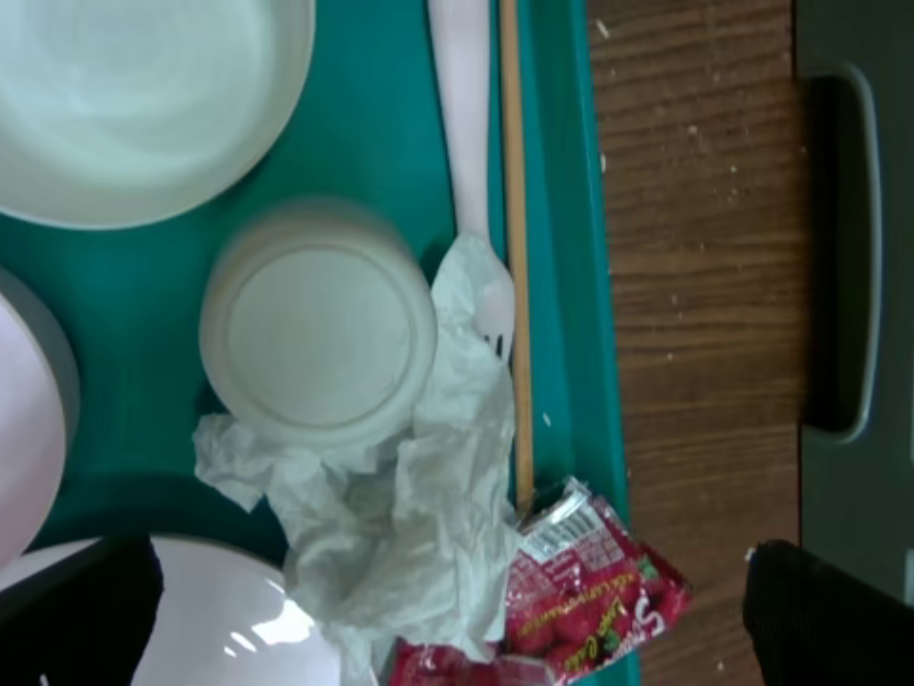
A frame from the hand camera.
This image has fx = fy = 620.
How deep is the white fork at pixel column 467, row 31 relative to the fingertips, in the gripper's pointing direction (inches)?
6.7 inches
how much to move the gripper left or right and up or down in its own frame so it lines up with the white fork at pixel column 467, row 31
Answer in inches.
right by 0.2 inches, then up by 3.0 inches
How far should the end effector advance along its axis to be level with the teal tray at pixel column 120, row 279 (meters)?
0.130 meters
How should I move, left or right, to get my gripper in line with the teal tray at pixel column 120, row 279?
left
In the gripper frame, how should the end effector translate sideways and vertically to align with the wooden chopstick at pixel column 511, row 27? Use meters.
right by 0.020 meters, then up by 0.077 meters
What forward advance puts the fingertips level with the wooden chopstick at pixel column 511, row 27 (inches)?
6.8 inches
